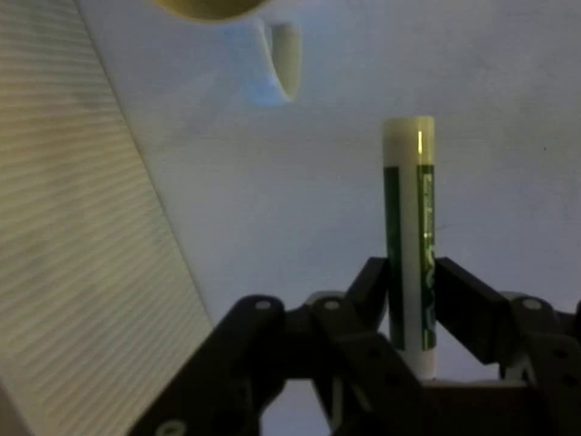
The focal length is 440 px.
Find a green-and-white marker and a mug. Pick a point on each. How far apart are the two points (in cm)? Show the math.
Green-and-white marker: at (408, 132), depth: about 14.5 cm
Mug: at (246, 17), depth: about 16.4 cm
Gap in the image plane: about 7.3 cm
Depth gap = 16.4 - 14.5 = 1.9 cm
Distance = sqrt(gap in the image plane^2 + depth gap^2) = sqrt(7.3^2 + 1.9^2) = 7.5 cm
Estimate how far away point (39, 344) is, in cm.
20.2
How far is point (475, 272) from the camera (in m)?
0.29
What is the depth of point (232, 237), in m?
0.32
